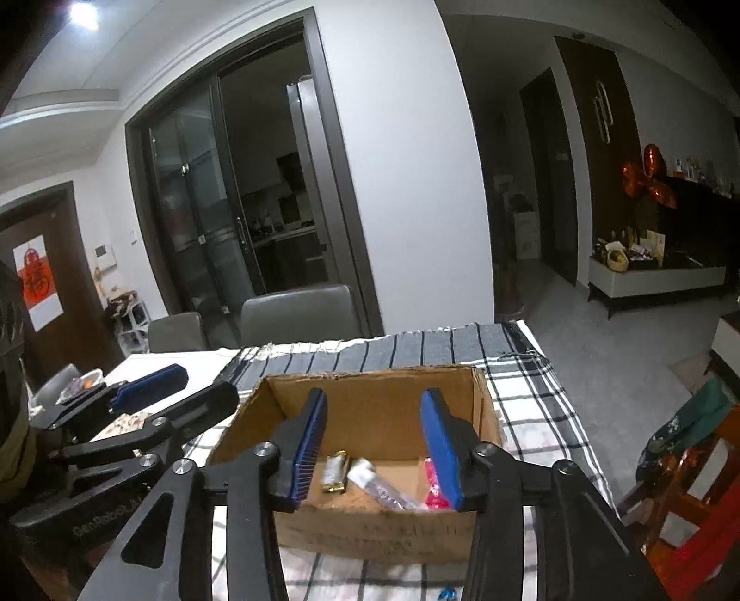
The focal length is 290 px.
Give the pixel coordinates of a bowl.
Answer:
(86,379)

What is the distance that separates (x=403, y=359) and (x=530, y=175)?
3275 millimetres

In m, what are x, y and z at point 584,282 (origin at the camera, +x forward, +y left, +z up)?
(2.000, -1.851, 0.317)

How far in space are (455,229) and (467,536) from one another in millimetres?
1256

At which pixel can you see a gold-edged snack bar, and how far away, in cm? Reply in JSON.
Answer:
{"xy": [334, 473], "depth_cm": 30.7}

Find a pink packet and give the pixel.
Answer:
[433, 481]

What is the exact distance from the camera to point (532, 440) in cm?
30.6

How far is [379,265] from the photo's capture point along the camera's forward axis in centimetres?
136.4

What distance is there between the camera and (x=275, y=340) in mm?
743

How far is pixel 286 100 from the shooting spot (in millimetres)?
2542

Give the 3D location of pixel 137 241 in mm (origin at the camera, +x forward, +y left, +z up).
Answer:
(1472, 1711, 561)

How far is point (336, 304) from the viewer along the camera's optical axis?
2.327ft

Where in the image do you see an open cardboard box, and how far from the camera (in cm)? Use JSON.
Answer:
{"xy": [370, 393], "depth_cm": 28.2}

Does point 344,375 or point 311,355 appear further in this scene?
point 311,355

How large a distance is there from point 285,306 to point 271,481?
71.7cm

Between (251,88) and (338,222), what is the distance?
8.195ft

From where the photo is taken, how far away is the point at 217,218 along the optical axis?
4.815 feet

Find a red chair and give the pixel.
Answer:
(694, 486)

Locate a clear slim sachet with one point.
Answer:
[379,486]

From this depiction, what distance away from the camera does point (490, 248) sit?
1239mm

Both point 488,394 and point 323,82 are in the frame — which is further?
point 323,82

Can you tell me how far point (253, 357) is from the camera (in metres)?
0.679

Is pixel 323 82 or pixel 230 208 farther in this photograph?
pixel 230 208
